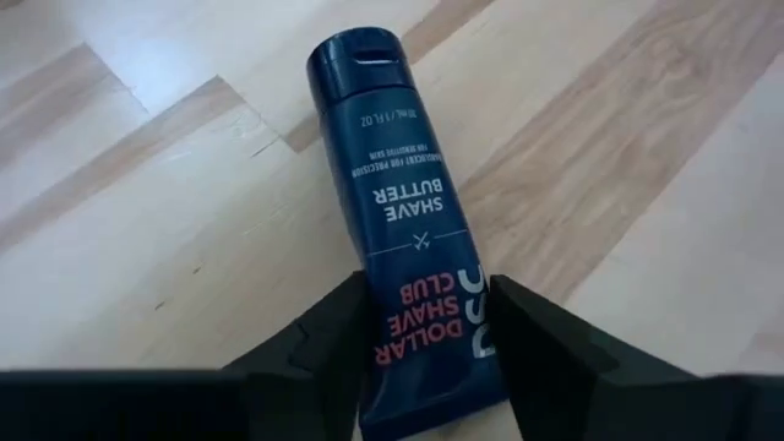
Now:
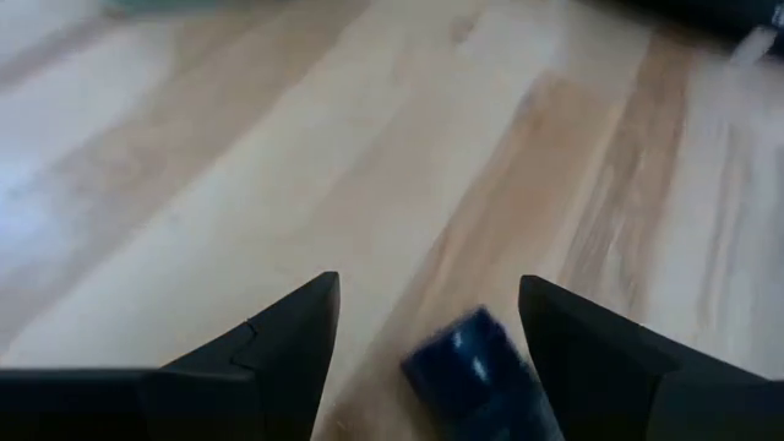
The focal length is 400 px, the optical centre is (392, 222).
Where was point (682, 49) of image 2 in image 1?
out of view
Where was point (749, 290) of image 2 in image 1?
out of view
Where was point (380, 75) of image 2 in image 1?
out of view
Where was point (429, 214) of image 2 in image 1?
out of view
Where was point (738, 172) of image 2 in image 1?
out of view
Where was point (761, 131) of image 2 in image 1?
out of view
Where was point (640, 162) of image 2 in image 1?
out of view
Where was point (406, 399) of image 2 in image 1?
out of view
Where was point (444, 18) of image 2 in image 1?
out of view
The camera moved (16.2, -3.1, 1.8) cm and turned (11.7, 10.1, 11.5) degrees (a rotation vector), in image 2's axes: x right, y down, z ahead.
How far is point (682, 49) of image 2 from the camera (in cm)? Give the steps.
Same point in image 1: out of view, so can't triangulate
Estimated depth ≈ 24.0 cm
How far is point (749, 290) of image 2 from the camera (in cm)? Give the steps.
Same point in image 1: out of view, so can't triangulate
Estimated depth ≈ 15.4 cm
